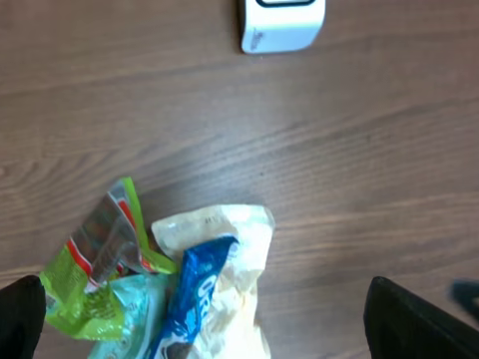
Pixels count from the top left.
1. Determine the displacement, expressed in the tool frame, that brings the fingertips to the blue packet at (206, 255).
0.006 m to the right / 0.108 m down / 0.152 m forward.
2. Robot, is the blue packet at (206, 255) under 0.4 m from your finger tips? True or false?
True.
